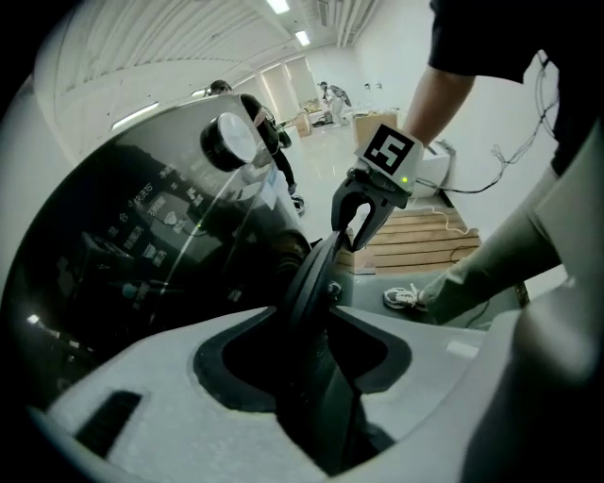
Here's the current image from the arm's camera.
Q: Which one is deeper in the image, the surface at [253, 155] or the surface at [291, 296]? Answer in a sentence.
A: It's the surface at [253, 155].
Q: Does the surface at [223, 241] lie beyond 10 inches of the camera? Yes or no?
A: no
Q: What is the depth value of the surface at [316, 229]? Answer in a sentence.
A: It's roughly 57.5 inches from the lens.
Q: Need to know the nearer one: the surface at [398, 169] or the surface at [270, 226]. Answer in a sentence.
A: The surface at [398, 169] is in front.
Q: What's the z-distance of the surface at [255, 193] from the camera? Answer in a sentence.
A: It's 7.5 inches away.
Q: Distance of the surface at [223, 241] relative to the surface at [291, 296]? Tell me briefly.
A: Around 3.3 inches.
